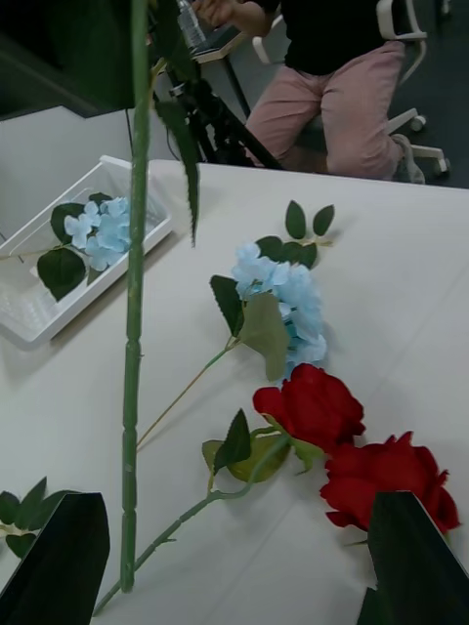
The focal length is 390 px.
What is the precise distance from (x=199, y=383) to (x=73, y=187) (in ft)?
1.851

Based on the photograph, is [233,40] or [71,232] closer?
[71,232]

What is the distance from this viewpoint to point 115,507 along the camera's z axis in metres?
0.410

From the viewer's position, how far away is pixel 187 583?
0.329 meters

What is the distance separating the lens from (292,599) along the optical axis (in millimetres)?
288

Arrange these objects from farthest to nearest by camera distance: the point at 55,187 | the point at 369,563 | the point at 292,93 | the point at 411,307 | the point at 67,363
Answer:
the point at 55,187 → the point at 292,93 → the point at 67,363 → the point at 411,307 → the point at 369,563

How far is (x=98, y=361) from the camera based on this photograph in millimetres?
583

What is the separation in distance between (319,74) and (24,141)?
1.557 metres

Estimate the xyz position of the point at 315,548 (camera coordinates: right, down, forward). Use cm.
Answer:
(6.8, 18.6, 30.2)

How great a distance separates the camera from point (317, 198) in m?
0.586

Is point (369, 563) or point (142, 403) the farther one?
point (142, 403)

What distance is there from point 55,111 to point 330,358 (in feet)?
7.262

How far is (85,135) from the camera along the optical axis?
84.57 inches

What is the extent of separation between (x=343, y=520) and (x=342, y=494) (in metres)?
0.032

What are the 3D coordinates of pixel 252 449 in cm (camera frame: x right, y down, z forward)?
(2.1, 12.6, 35.5)

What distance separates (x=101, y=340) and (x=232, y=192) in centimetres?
35.6

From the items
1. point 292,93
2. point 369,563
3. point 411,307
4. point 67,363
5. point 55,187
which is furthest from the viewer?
point 55,187

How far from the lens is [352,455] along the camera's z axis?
0.892 ft

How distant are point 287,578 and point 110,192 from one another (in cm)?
79.2

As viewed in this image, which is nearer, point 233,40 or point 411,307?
point 411,307

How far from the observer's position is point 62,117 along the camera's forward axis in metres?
2.043

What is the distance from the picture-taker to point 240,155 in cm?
100.5

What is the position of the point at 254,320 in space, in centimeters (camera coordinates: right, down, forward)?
(2.5, 0.7, 37.9)
